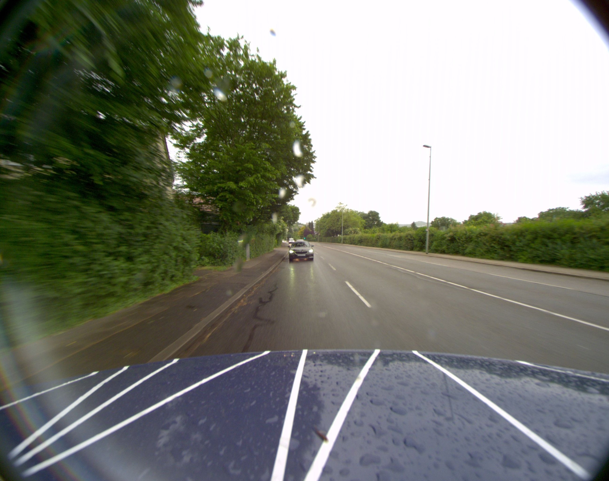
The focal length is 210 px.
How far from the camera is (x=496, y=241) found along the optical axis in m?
15.2

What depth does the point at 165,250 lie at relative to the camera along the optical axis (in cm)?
569

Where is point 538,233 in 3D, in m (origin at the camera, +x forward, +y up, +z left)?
(12.33, 0.52, -13.40)

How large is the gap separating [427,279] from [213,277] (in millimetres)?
8659

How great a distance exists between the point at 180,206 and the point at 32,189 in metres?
8.33

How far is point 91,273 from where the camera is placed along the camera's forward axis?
12.2 ft

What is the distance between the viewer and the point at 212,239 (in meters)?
10.9

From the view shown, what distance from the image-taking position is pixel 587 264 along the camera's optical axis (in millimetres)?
10158

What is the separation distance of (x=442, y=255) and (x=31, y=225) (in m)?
23.7

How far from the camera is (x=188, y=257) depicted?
713cm

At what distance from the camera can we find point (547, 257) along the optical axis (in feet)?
39.0

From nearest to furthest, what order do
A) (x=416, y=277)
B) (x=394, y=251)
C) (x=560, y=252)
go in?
(x=416, y=277)
(x=560, y=252)
(x=394, y=251)

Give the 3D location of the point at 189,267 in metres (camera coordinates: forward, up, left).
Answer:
(7.09, -0.81, 3.85)

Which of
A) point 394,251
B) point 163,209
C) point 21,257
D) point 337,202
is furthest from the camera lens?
point 337,202

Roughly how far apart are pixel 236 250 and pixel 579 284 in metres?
14.8

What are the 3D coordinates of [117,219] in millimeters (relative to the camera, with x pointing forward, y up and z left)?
(4304, 473, 3790)

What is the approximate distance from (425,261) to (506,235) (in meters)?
5.17

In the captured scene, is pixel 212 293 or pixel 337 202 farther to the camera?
pixel 337 202

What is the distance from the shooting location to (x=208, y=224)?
13.4 metres

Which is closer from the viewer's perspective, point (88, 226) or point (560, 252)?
point (88, 226)

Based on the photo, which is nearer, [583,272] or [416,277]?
[416,277]

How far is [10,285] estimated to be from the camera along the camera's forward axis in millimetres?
2742

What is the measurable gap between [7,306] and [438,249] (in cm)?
2528
